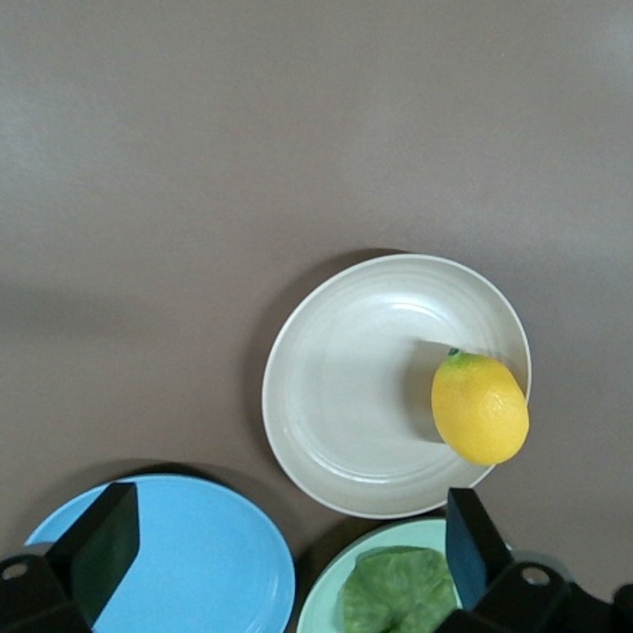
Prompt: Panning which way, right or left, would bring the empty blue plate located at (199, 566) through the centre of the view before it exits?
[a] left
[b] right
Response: [a] left

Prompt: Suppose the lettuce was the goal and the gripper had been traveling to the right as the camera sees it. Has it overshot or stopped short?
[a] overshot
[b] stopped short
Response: [b] stopped short

